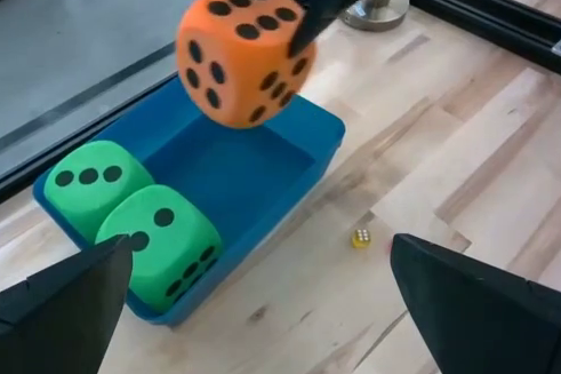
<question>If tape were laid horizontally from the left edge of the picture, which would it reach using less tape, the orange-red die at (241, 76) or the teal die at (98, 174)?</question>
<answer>The teal die</answer>
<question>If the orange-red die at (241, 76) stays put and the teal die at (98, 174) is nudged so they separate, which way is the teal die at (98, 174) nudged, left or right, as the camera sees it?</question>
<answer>Left</answer>
